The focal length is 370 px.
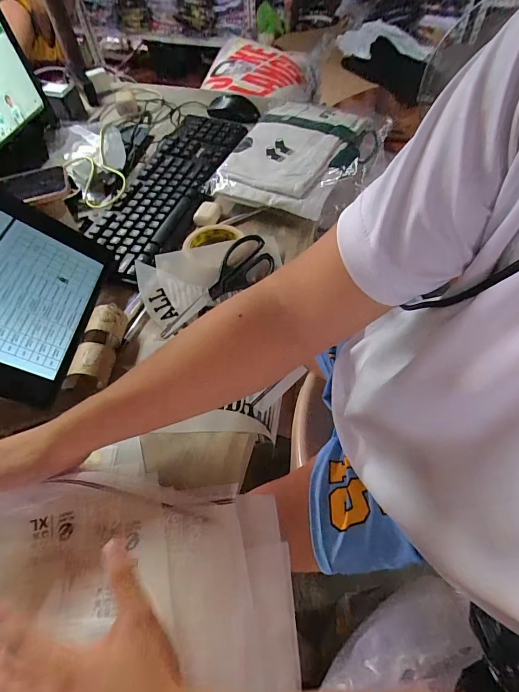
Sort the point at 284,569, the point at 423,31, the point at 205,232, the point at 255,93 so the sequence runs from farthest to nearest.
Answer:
the point at 423,31, the point at 255,93, the point at 205,232, the point at 284,569

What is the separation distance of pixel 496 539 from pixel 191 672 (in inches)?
9.66

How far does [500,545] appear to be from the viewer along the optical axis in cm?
26.4

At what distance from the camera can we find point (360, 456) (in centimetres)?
48.0

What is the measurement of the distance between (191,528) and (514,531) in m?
0.257

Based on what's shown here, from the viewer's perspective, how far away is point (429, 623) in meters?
0.550

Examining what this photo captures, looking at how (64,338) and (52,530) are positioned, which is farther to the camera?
(64,338)

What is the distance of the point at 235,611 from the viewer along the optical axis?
0.315 metres

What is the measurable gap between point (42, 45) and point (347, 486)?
241.8 cm

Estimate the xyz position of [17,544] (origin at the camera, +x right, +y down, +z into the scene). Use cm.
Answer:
(-21.6, 17.7, 32.6)

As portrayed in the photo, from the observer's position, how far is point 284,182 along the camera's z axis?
57.6 cm

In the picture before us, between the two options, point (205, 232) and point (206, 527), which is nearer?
point (206, 527)

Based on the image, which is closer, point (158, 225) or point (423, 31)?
point (158, 225)

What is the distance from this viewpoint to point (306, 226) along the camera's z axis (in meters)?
0.581

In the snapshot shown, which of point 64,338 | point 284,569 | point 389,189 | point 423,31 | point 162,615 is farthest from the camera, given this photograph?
point 423,31

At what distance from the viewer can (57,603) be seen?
0.994 ft

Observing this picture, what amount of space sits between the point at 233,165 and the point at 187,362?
0.451 m

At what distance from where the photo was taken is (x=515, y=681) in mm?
459

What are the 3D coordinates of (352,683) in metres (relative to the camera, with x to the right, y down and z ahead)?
(0.123, 0.446, 0.483)

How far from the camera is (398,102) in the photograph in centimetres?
214.8

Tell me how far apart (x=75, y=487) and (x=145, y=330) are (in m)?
0.211

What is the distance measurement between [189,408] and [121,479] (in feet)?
0.354

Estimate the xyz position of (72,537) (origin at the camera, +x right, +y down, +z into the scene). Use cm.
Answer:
(-16.9, 17.3, 33.0)
